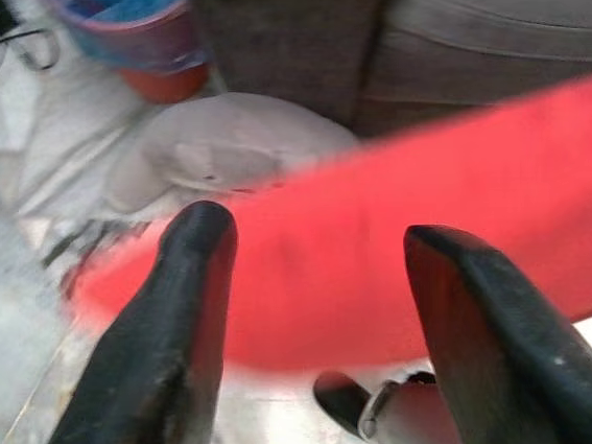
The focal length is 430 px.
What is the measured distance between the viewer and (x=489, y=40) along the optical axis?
483 millimetres

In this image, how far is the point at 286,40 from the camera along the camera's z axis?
0.501 meters

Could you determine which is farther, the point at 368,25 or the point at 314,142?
the point at 314,142

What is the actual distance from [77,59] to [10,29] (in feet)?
0.523

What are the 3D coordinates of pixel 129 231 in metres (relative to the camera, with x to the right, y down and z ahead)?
(-0.306, 0.017, 0.775)

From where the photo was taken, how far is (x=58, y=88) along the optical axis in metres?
0.854

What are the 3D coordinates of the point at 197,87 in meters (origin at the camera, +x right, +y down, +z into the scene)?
(-0.189, -0.259, 0.805)

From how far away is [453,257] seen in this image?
0.077 m

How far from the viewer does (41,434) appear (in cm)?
67.3

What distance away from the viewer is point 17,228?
76.7 centimetres

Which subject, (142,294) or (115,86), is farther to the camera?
(115,86)

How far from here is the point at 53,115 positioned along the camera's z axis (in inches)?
32.95

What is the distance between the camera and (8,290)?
0.733 metres

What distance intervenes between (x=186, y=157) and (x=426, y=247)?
582 mm

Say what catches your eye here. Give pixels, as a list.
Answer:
- pillow [391,233]

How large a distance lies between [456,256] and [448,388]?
25 mm

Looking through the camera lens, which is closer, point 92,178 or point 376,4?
point 376,4
